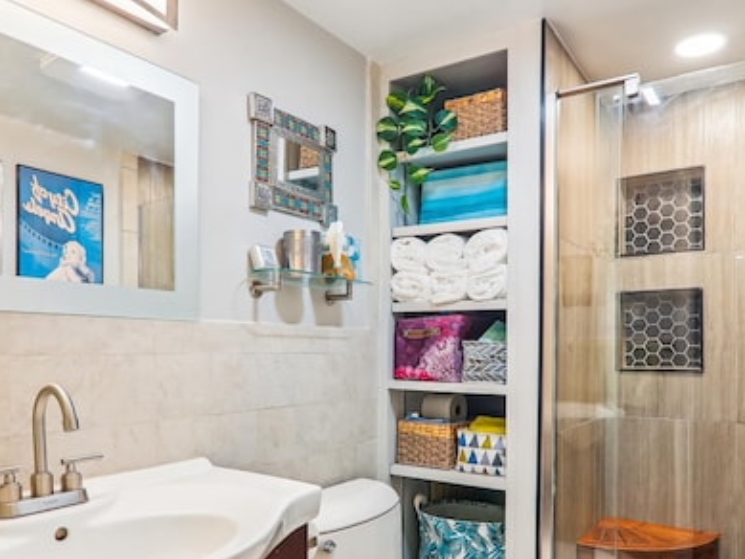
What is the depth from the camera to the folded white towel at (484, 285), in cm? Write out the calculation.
Opposite edges: (466, 282), (506, 282)
True size parallel to the image plane ~ 13.4 cm
Size in the image = 506 - 466 = 40 px
Focal length ~ 600 px
Distance from the camera = focal length * true size / size in the image = 600 * 13.4 / 40 = 201.0 cm
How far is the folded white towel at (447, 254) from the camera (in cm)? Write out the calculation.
Opposite edges: (425, 252), (464, 252)
True size parallel to the image plane ~ 13.2 cm
Size in the image = 464 - 425 = 39 px
Distance from the camera = focal length * true size / size in the image = 600 * 13.2 / 39 = 203.1 cm
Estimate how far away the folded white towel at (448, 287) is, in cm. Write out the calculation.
Opposite edges: (430, 287), (466, 287)
True size parallel to the image plane ~ 12.4 cm
Size in the image = 466 - 430 = 36 px
Distance from the camera = focal length * true size / size in the image = 600 * 12.4 / 36 = 206.7 cm
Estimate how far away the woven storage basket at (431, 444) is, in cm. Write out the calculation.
Opposite edges: (395, 444), (457, 444)
True size parallel to the image plane ~ 21.5 cm
Size in the image = 457 - 395 = 62 px
Distance from the camera = focal length * true size / size in the image = 600 * 21.5 / 62 = 208.1 cm
